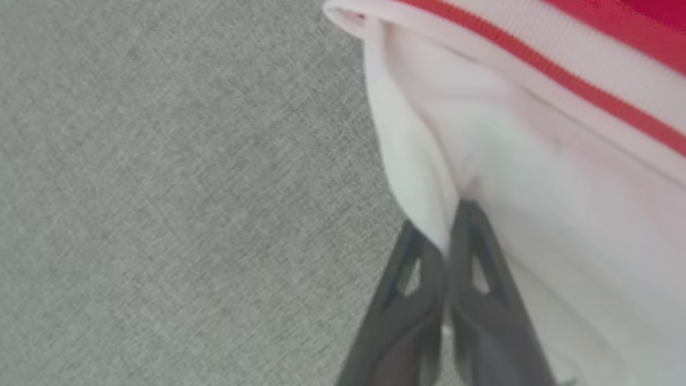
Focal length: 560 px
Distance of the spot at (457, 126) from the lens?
about 0.112 m
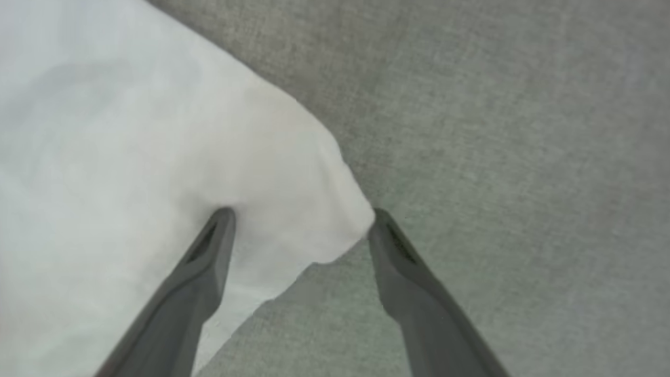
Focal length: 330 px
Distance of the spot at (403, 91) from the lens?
about 0.097 m
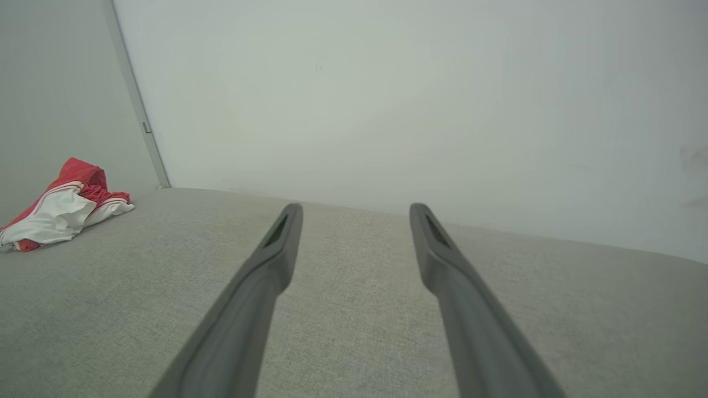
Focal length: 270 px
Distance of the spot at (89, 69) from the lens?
about 0.702 m
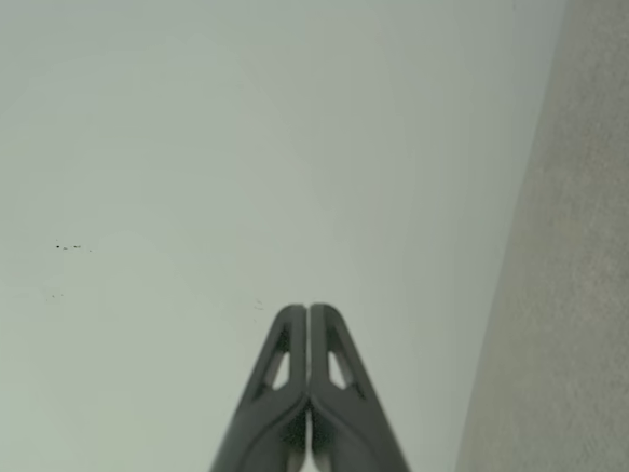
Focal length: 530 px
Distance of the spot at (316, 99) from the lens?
about 0.535 m
